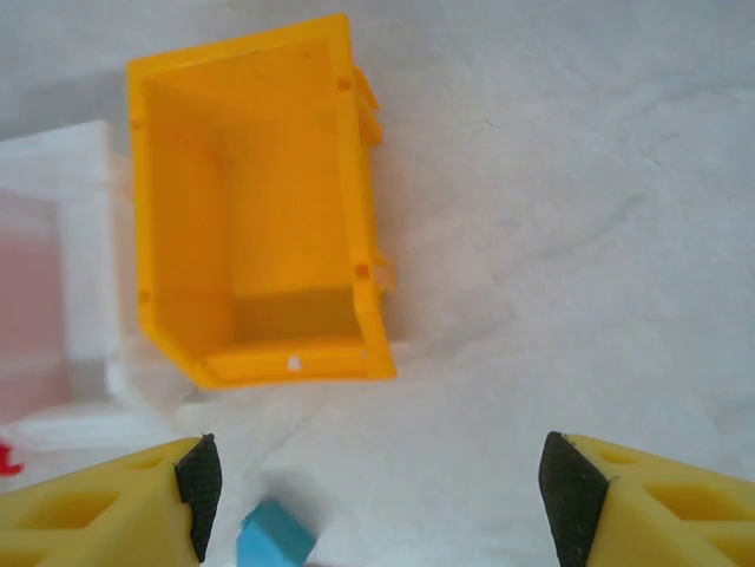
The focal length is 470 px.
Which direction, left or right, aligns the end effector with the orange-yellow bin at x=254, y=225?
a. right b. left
b
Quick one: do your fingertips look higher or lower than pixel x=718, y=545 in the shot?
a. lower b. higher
b
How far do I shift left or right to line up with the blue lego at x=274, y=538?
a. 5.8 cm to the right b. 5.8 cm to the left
b
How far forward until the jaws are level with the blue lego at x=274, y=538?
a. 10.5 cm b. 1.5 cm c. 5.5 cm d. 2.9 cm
a
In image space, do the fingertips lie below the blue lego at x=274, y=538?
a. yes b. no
b
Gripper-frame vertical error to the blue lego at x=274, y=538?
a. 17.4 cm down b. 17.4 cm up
a
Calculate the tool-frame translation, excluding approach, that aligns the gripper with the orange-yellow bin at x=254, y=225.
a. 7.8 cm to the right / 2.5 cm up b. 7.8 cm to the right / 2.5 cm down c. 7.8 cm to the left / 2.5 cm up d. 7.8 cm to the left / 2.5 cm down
d
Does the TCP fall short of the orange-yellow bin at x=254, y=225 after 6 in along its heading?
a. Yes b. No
a
